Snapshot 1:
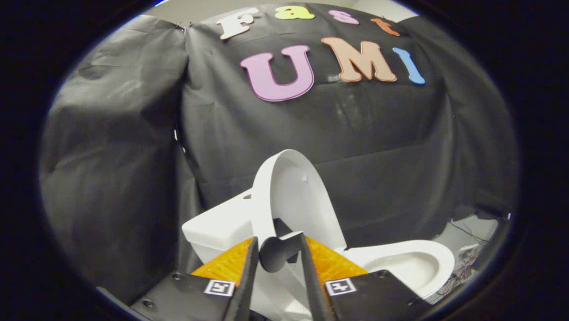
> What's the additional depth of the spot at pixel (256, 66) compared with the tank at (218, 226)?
Depth difference is 40.4 centimeters.
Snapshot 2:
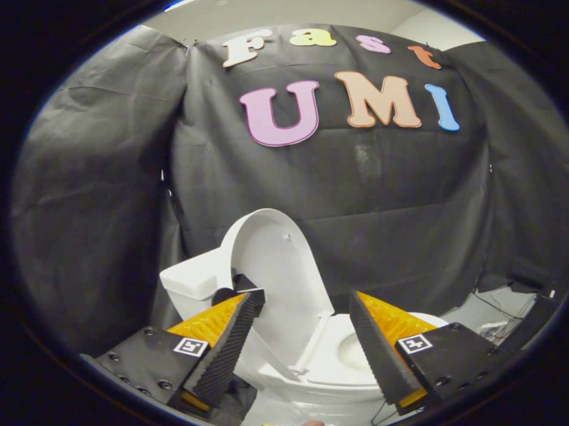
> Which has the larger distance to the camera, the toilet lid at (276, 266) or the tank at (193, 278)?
That would be the toilet lid.
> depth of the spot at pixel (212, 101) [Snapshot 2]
66.0 centimeters or so.
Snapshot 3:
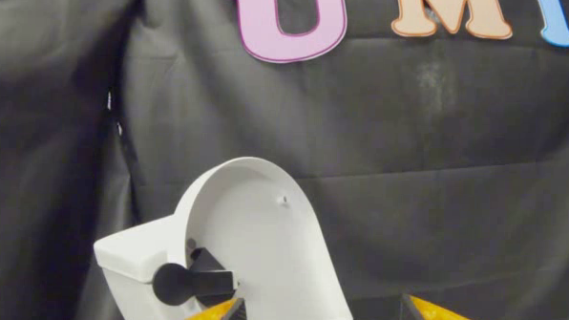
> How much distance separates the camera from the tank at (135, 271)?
26.7 centimeters from the camera.
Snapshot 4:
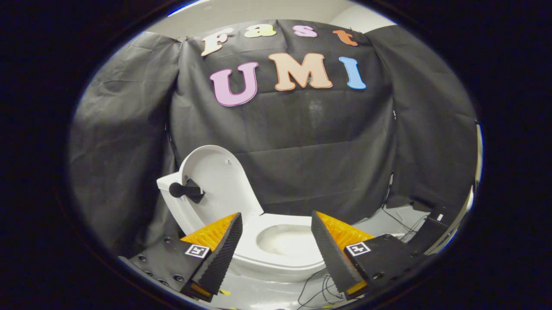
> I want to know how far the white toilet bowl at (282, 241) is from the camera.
Looks like 48.8 centimeters.
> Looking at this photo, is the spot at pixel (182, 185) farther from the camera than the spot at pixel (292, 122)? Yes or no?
No.
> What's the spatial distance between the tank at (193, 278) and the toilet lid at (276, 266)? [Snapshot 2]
Around 20.6 centimeters, point to point.
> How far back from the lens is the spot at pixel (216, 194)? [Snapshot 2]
It's about 70.3 centimeters away.
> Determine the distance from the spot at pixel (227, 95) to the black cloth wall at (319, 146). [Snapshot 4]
Just about 61.9 centimeters.
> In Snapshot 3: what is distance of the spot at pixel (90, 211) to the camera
That's 64.6 centimeters.
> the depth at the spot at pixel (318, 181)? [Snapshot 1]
I'd say 43.6 centimeters.
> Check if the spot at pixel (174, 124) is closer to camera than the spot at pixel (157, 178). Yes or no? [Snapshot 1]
No.
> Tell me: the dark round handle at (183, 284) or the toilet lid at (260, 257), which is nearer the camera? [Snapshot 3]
The dark round handle, it seems.
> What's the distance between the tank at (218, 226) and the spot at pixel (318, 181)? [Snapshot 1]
30.6 centimeters or so.
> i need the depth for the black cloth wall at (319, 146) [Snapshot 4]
77.3 centimeters or so.
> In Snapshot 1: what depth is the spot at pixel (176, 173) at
Looks like 56.0 centimeters.
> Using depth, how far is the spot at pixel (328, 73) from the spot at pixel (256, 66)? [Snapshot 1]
Around 30.5 centimeters, point to point.
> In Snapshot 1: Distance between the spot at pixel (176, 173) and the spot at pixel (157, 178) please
About 10.6 centimeters, straight-line.
